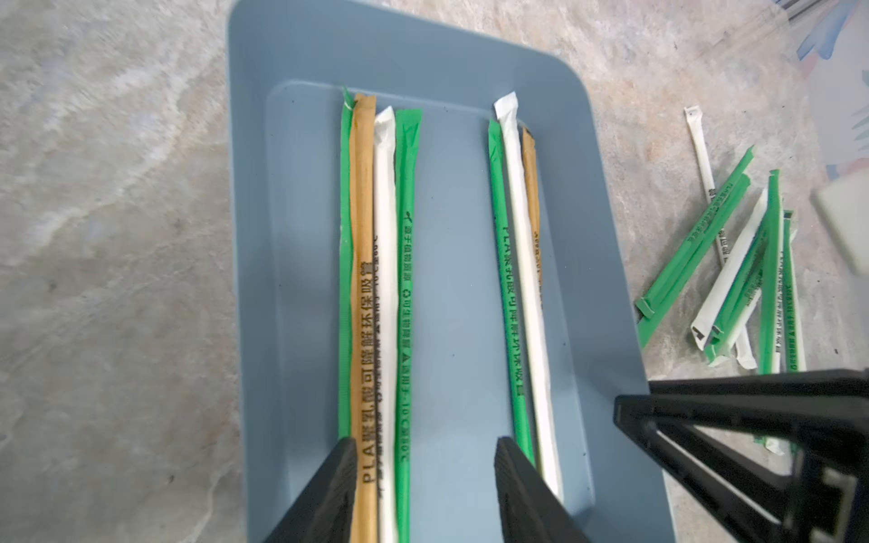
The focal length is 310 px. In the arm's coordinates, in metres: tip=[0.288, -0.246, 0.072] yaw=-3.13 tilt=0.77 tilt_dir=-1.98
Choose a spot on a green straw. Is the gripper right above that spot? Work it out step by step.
Green straw: pixel (496, 144)
Where the gripper would land: (391, 416)
Error right in the image ≈ 0.061 m
Error up in the image ≈ 0.141 m
Image right, in the arm's axes = (cos(yaw), sin(yaw)) = (cos(-3.13), sin(-3.13)) = (-1.000, -0.012)
Image up, in the arm's axes = (-sin(yaw), cos(yaw)) = (0.012, -1.000)
Move = error right · image right + error up · image up = 0.061 · (-1.000, -0.012) + 0.141 · (0.012, -1.000) = (-0.059, -0.142) m
Goal = tip + move = (0.288, -0.246) + (-0.059, -0.142) = (0.229, -0.388) m
Distance to move = √((-0.059)² + (-0.142)²) = 0.154 m
Lined up (within 0.02 m)? 0.154 ≥ 0.02, so no
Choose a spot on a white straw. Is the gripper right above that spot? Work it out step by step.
White straw: pixel (508, 104)
Where the gripper would land: (391, 416)
Error right in the image ≈ 0.067 m
Error up in the image ≈ 0.164 m
Image right, in the arm's axes = (cos(yaw), sin(yaw)) = (cos(-3.13), sin(-3.13)) = (-1.000, -0.012)
Image up, in the arm's axes = (-sin(yaw), cos(yaw)) = (0.012, -1.000)
Move = error right · image right + error up · image up = 0.067 · (-1.000, -0.012) + 0.164 · (0.012, -1.000) = (-0.065, -0.165) m
Goal = tip + move = (0.288, -0.246) + (-0.065, -0.165) = (0.223, -0.411) m
Distance to move = √((-0.065)² + (-0.165)²) = 0.177 m
Lined up (within 0.02 m)? 0.177 ≥ 0.02, so no
